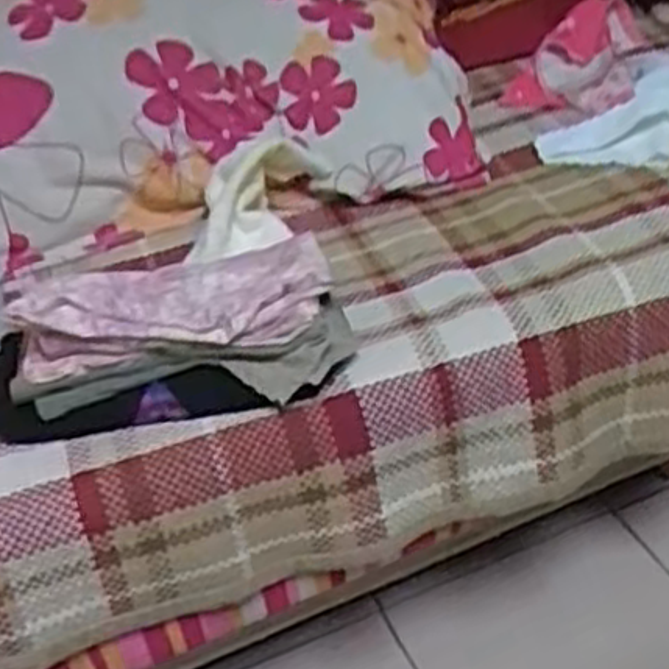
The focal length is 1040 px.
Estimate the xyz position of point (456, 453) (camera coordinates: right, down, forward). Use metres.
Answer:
(0.107, 0.104, 0.904)

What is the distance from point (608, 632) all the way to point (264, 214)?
57.7 centimetres

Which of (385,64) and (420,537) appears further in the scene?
(385,64)

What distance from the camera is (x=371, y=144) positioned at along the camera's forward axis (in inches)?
44.38

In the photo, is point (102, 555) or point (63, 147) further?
point (63, 147)

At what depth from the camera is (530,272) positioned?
978 millimetres

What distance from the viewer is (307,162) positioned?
1.126 m

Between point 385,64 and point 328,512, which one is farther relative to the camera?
point 385,64

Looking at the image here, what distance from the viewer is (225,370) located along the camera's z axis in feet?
2.832

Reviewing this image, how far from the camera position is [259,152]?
1.088 m

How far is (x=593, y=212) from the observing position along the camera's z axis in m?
1.047

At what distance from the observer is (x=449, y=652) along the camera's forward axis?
1.116 meters

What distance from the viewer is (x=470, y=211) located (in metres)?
1.097

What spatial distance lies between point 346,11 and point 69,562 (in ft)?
2.255

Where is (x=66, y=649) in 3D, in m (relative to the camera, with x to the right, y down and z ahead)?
(-0.217, 0.255, 0.837)

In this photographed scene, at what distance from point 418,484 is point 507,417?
9.8 centimetres

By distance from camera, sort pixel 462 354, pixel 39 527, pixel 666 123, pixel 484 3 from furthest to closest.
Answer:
pixel 484 3
pixel 666 123
pixel 462 354
pixel 39 527

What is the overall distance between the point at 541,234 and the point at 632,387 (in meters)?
0.181

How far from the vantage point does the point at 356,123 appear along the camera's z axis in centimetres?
113.0

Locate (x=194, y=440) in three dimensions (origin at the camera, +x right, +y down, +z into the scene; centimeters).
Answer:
(-11.4, 8.7, 85.3)

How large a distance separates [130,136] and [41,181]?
10.4cm

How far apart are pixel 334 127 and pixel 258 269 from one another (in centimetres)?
26.9

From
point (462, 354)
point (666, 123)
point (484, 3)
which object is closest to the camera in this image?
point (462, 354)
